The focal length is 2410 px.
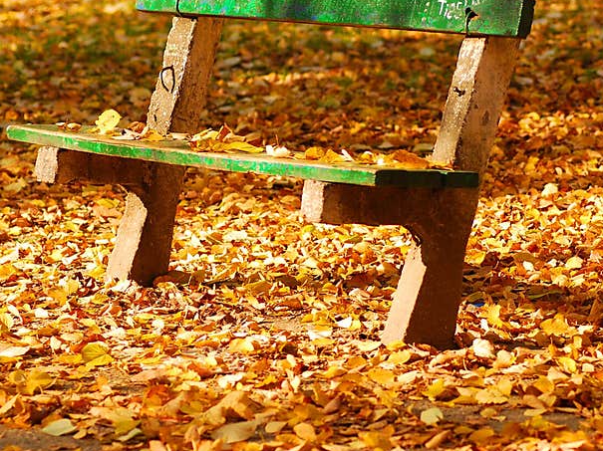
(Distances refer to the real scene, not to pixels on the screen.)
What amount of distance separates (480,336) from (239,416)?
64.3 inches

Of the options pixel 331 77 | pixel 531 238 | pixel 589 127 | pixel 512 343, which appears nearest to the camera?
pixel 512 343

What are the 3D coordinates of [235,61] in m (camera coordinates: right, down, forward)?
(-0.45, -1.13, 16.59)

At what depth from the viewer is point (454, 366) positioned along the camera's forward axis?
24.7 feet

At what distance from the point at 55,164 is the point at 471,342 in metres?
1.66

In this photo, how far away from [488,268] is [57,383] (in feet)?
8.88

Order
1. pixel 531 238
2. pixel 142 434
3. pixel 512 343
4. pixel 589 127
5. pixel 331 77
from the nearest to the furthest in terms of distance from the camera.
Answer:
pixel 142 434 < pixel 512 343 < pixel 531 238 < pixel 589 127 < pixel 331 77

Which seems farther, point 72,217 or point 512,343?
point 72,217

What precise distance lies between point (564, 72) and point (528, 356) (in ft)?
25.5

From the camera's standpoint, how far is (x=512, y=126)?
44.5 ft

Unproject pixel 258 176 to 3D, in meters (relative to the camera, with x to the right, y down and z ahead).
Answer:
(-0.23, -0.26, 12.80)

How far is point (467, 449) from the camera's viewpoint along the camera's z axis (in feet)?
20.3

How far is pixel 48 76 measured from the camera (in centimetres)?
1649

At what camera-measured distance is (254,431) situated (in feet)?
21.2

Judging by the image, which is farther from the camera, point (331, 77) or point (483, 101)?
point (331, 77)

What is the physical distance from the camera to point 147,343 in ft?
26.7

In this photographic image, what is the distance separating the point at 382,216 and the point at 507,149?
19.2 feet

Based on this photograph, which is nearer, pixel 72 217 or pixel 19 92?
pixel 72 217

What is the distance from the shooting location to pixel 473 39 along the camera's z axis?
24.6 feet

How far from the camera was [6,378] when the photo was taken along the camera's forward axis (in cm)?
743

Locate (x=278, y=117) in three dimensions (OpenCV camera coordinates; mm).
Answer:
(-136, -639, 14300)

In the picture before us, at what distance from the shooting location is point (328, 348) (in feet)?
26.1

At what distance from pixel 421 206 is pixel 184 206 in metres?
4.55
